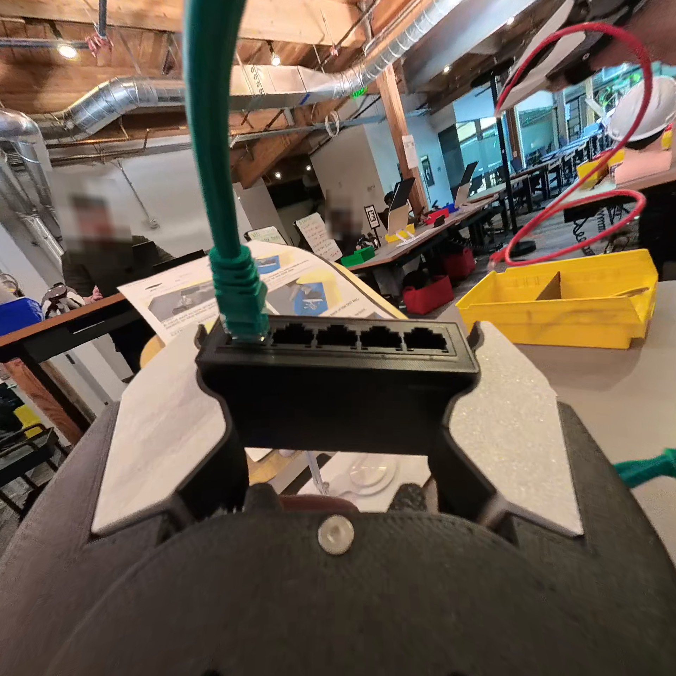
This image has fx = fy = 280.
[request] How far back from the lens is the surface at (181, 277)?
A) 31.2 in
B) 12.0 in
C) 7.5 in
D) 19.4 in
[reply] D
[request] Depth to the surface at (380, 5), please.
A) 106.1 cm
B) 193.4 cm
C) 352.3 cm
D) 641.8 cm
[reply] C
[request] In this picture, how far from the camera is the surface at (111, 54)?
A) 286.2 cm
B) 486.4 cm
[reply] A
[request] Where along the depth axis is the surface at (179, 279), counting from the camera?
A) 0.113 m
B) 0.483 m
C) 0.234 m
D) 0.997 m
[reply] B
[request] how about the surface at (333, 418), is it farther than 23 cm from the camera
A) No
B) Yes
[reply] A
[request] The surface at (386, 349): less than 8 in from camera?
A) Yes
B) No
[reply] A
